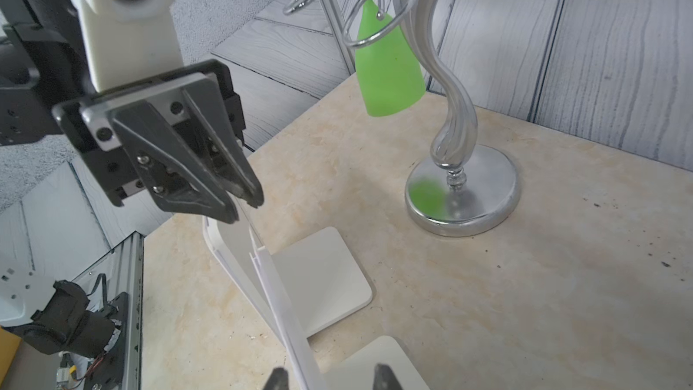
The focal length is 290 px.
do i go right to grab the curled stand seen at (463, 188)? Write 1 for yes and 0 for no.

1

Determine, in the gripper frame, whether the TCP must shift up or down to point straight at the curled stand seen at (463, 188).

Down.

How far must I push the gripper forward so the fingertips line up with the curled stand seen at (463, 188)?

About 294 millimetres.

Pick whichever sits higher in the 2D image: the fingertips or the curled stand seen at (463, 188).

The curled stand seen at (463, 188).

